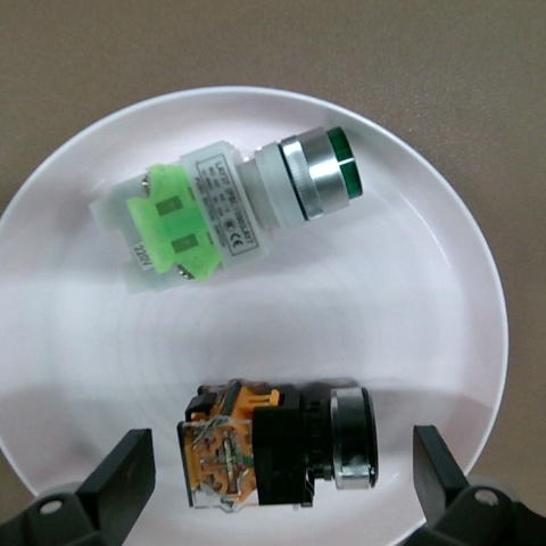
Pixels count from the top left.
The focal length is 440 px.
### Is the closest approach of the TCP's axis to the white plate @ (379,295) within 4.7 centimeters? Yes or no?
no

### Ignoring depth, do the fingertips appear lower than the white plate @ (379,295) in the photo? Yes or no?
Yes.

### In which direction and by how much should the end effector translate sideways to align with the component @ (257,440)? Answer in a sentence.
To line the gripper up with the component @ (257,440), it needs to move 0.8 centimeters to the left.

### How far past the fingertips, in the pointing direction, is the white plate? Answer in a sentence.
To be level with the white plate, the gripper must still advance 0.9 centimeters.

